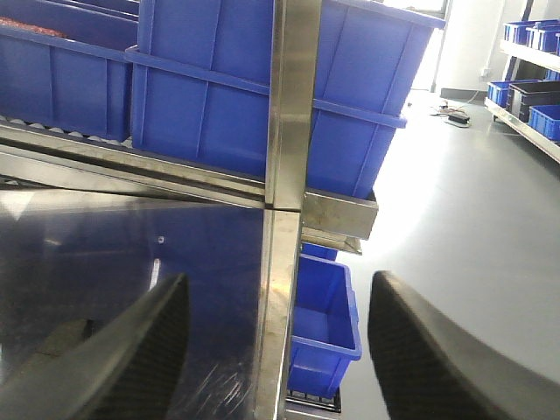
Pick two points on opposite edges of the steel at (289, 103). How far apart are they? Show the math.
Actual size ≈ 6.4 cm
Edges: (269, 103), (312, 105)
Apparent size = √((312 - 269)² + (105 - 103)²) = 43 px
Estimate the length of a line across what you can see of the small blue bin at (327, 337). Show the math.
Actual size ≈ 40.5 cm
Edges: (322, 396), (334, 263)
Apparent size = √((334 - 322)² + (396 - 263)²) = 134 px
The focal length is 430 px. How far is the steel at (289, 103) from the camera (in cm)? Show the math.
Distance = focal length · actual size / apparent size = 430 · 6.4 / 43 = 64.0 cm
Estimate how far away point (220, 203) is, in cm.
74.4
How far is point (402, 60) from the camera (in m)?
0.698
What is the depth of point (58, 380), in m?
0.069
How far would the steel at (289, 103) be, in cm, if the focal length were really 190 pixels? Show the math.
Distance = focal length · actual size / apparent size = 190 · 6.4 / 43 = 28.3 cm
